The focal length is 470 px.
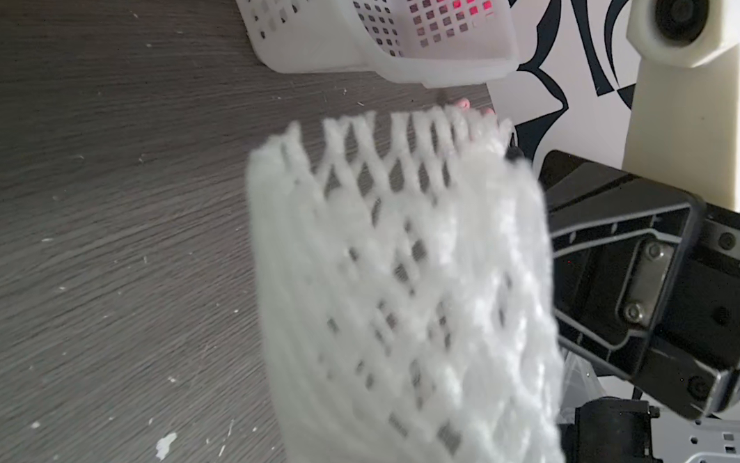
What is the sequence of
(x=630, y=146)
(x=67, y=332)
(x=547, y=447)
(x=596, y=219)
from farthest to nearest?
(x=67, y=332), (x=630, y=146), (x=596, y=219), (x=547, y=447)

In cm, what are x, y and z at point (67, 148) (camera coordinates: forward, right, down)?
(24.8, -12.5, -3.3)

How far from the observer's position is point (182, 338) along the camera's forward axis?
26.5 centimetres

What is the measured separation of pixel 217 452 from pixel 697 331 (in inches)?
9.30

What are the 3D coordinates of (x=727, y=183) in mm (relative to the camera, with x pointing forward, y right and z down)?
(134, 120, -16)

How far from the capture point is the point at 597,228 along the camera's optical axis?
0.441ft

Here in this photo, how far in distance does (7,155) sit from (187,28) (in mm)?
115

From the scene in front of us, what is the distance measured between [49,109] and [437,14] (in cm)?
33.4

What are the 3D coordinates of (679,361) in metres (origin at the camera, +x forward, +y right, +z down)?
(0.134, 0.102, 0.041)

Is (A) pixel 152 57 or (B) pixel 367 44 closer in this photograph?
(B) pixel 367 44

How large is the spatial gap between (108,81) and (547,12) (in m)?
0.545

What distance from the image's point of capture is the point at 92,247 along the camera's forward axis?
0.246m

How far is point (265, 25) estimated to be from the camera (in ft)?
1.009

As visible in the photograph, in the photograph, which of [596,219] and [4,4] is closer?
[596,219]

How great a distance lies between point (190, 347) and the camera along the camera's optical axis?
0.267 meters

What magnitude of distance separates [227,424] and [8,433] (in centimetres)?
8.5

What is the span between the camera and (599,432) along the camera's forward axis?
0.388 metres

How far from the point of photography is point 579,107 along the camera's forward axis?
2.035 feet

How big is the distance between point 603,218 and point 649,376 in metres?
0.059

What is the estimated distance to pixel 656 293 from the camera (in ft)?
0.445

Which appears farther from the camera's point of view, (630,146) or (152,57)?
(152,57)

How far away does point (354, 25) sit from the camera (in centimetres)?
24.8

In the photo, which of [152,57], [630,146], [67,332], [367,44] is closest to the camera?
[630,146]
